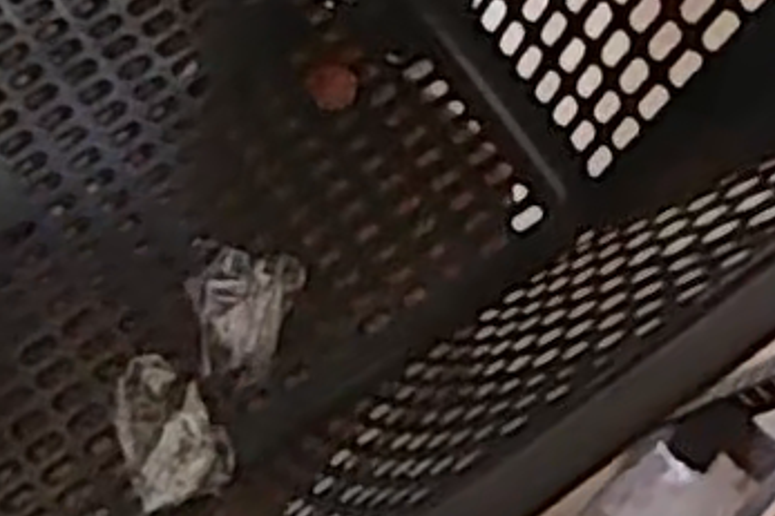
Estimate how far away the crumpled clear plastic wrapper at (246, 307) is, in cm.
58.1
